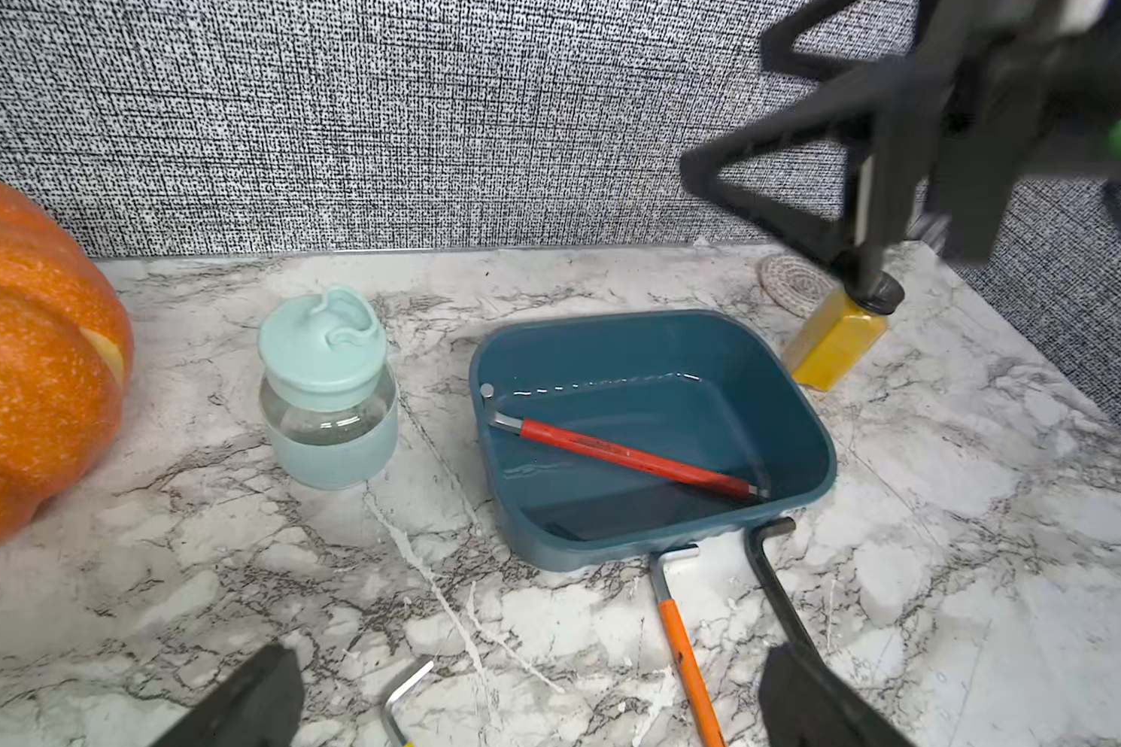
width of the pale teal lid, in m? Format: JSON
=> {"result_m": 0.062}
